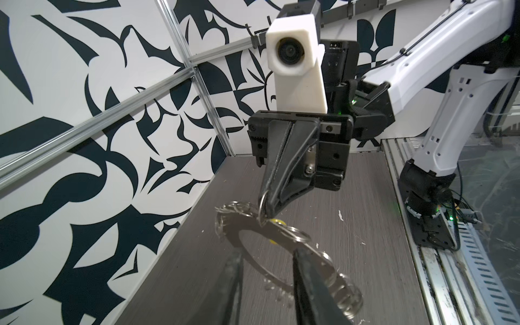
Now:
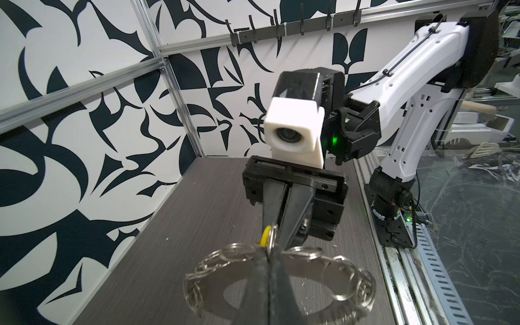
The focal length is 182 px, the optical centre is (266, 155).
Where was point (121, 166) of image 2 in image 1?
[163, 167]
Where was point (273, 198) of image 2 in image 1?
moved
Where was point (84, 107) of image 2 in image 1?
[132, 118]
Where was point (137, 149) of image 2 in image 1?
[175, 152]
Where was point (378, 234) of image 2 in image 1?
[413, 233]
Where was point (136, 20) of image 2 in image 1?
[169, 37]
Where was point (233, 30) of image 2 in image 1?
[253, 33]
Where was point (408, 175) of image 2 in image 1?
[445, 168]
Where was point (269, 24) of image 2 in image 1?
hidden
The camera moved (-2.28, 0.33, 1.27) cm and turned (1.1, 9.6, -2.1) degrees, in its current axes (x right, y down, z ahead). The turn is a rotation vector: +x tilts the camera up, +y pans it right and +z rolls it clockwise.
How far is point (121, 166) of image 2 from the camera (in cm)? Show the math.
In image 1: (163, 167)
Lens distortion: small
Without the rotation = (163, 167) rotated by (-1.1, -9.6, 2.1) degrees = (117, 167)
Shift in x = 117 - 121 = -4 px, too small to triangulate
Depth by eye ≈ 58.0 cm
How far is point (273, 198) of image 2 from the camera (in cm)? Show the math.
In image 1: it moved, so can't triangulate
Depth by eye ≈ 15.6 cm
